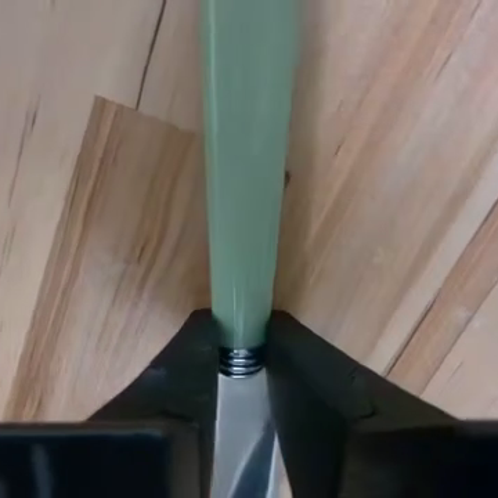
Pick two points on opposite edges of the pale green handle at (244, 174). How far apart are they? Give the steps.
Physical span ≈ 1.3 cm
Edge pixels: (206, 174), (282, 174)
Apparent span = 282 − 206 = 76 px
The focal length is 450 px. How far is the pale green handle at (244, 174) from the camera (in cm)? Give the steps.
Depth = focal length × physical span / apparent span = 450 × 1.3 / 76 = 7.7 cm
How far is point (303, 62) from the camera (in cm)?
7.4
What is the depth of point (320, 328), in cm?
9.8
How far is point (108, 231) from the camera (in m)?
0.089
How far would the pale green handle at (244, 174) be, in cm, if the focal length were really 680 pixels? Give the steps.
Depth = focal length × physical span / apparent span = 680 × 1.3 / 76 = 11.6 cm
